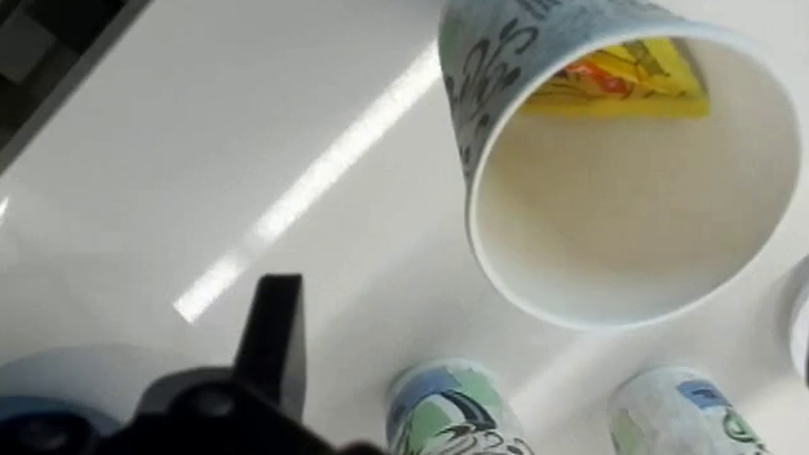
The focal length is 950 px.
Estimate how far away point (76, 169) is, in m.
0.40
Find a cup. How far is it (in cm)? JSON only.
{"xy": [623, 207], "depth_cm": 28.5}
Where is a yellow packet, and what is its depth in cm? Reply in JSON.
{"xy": [630, 80], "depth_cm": 28.3}
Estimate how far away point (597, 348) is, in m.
0.49
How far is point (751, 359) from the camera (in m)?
0.51
